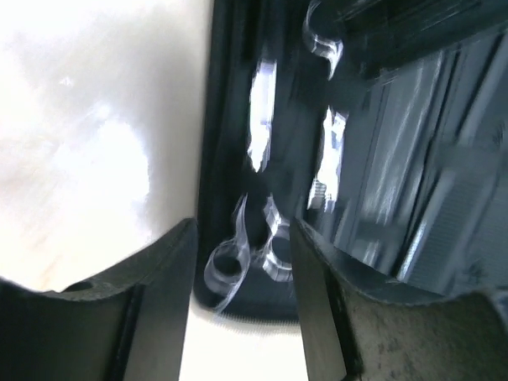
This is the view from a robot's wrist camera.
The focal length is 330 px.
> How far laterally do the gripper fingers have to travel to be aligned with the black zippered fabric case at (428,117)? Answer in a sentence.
To line the gripper up with the black zippered fabric case at (428,117), it needs to move 9.8 centimeters to the right.
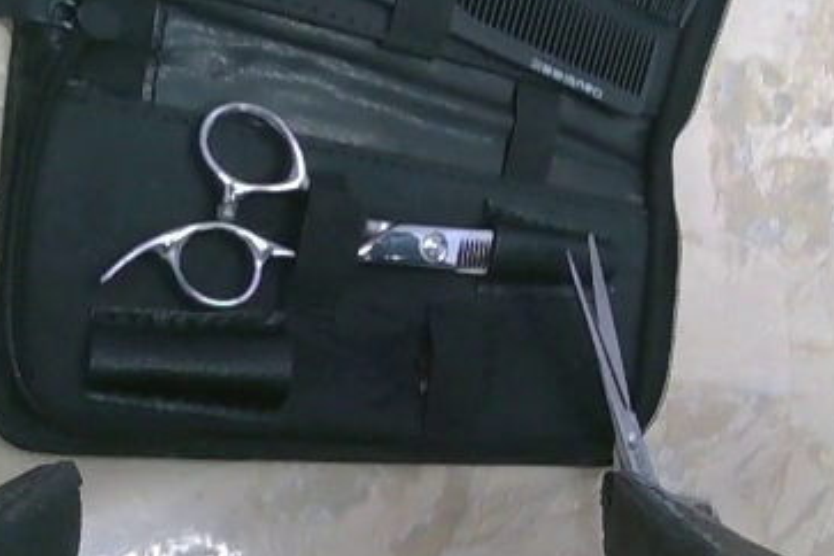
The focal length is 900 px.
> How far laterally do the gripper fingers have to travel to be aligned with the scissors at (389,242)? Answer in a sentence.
To line the gripper up with the scissors at (389,242), it needs to move 1.0 centimeters to the right.
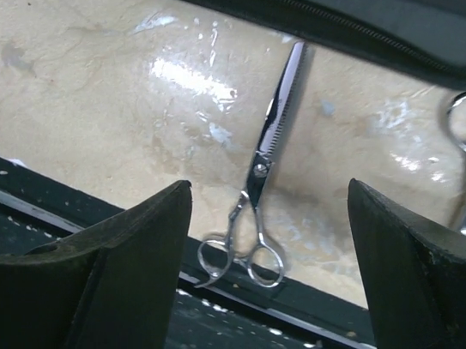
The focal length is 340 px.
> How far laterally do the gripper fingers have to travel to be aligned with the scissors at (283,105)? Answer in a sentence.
To line the gripper up with the scissors at (283,105), it needs to move 0.7 centimeters to the right.
